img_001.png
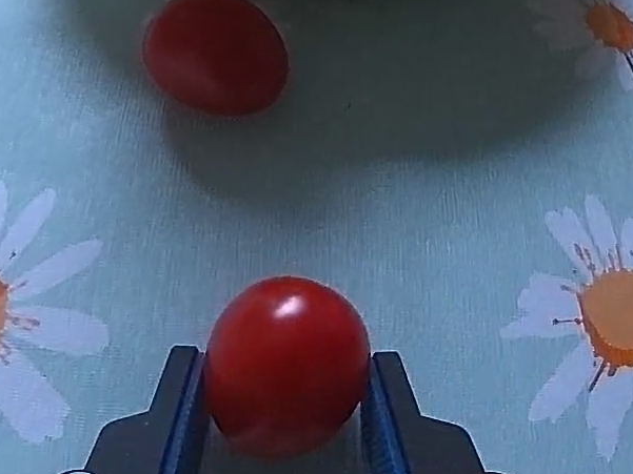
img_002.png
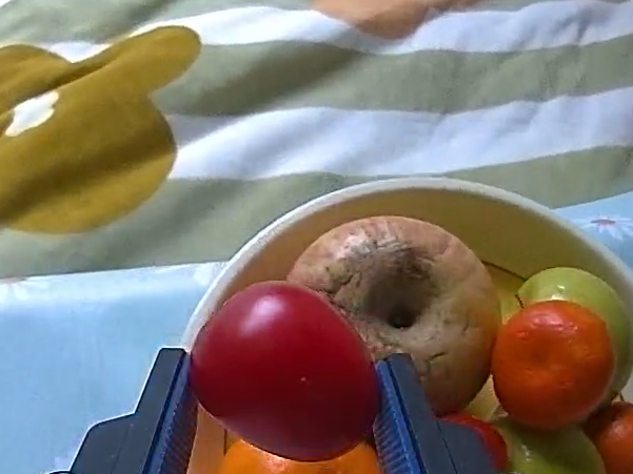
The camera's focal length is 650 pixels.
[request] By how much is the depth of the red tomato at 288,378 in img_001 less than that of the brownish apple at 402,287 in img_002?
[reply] 3.5 inches.
